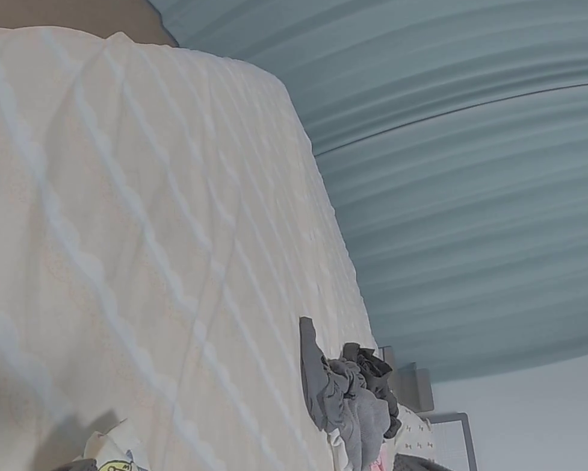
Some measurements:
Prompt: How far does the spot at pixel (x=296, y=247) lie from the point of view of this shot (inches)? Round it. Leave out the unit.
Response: 26

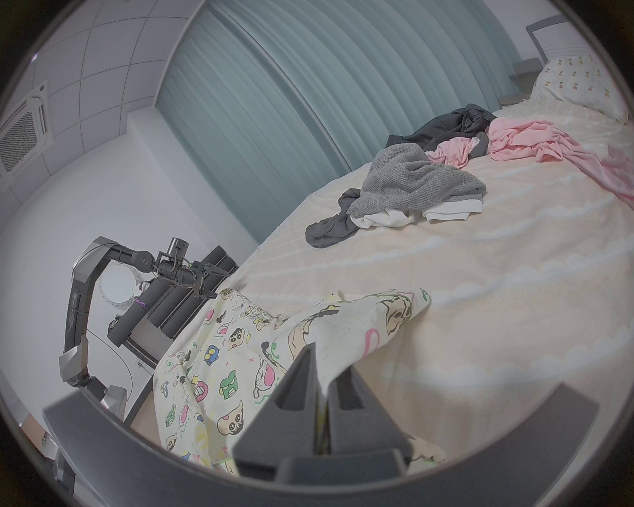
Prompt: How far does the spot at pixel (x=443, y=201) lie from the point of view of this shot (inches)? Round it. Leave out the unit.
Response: 8

